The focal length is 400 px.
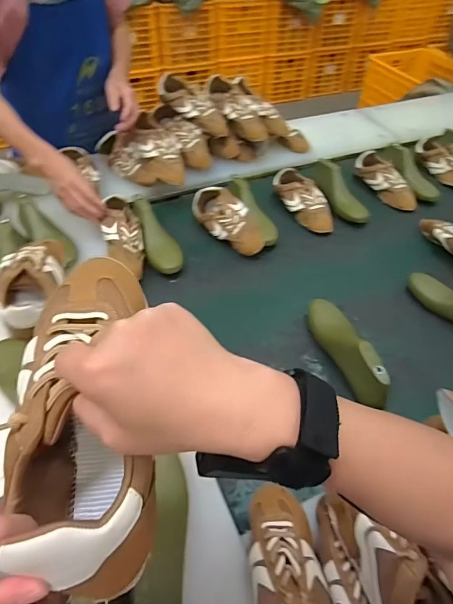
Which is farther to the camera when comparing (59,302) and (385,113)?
(385,113)

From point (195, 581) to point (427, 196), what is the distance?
1102 millimetres

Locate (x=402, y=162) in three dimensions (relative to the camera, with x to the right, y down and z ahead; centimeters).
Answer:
(53.0, -42.1, 118.9)

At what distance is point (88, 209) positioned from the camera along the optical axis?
0.894 meters

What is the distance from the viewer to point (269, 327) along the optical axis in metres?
0.920

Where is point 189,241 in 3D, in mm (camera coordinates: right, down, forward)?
(-94, -155, 1037)

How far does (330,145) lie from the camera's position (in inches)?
51.76

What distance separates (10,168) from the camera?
98.4 cm

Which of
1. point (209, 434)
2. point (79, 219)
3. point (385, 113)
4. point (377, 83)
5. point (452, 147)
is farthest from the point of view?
point (377, 83)

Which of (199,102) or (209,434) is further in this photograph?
(199,102)

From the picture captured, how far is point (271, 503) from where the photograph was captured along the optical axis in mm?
542

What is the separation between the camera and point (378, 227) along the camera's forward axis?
1.086m

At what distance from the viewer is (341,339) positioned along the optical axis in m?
0.731

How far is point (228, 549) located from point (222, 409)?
1.429 feet

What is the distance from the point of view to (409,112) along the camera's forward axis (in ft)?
4.869

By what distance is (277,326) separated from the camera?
3.016 feet

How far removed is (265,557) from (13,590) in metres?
0.332

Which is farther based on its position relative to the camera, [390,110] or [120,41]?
[390,110]

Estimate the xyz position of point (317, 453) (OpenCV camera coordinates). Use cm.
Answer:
(4.7, 7.8, 20.7)

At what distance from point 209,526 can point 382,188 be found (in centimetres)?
99.8

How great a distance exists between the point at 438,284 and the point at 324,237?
0.313m

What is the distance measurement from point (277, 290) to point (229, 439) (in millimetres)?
743

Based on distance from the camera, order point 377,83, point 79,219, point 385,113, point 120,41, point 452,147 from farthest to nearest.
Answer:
1. point 377,83
2. point 385,113
3. point 452,147
4. point 120,41
5. point 79,219
